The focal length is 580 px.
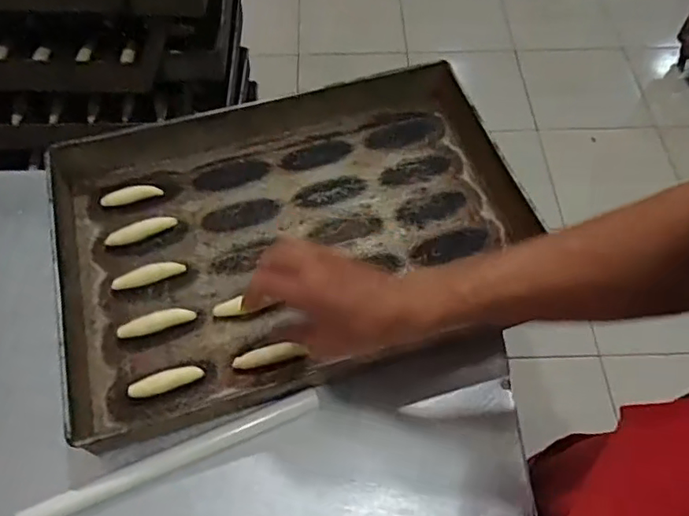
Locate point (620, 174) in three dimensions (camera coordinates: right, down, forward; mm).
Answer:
(895, -272, 1886)

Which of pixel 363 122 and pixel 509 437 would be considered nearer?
pixel 509 437

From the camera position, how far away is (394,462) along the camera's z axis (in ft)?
1.81

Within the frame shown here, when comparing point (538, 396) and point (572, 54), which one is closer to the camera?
point (538, 396)

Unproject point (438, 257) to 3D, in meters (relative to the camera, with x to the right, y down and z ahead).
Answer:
(0.108, 0.000, 0.673)

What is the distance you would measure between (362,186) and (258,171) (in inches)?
5.19

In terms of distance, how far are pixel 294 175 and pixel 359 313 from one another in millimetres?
304

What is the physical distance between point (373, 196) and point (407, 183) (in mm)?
48

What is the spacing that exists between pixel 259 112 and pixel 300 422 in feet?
1.28

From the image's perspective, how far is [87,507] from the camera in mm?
516

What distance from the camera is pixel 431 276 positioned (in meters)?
0.49

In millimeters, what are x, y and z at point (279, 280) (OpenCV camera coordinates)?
(-54, 19, 481)

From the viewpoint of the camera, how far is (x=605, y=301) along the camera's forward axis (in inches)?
17.75

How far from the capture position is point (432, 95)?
2.490 ft

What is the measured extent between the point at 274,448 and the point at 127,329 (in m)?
0.20

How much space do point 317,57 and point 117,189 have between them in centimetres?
162.3

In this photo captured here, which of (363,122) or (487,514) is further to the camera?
(363,122)

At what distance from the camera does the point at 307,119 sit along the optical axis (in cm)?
75.4

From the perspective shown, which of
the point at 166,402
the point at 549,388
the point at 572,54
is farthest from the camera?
the point at 572,54

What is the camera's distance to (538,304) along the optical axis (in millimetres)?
461

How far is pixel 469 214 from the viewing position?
699 millimetres

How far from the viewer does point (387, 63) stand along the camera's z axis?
7.301ft

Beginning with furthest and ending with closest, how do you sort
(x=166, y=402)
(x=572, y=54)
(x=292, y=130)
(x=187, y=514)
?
(x=572, y=54) → (x=292, y=130) → (x=166, y=402) → (x=187, y=514)
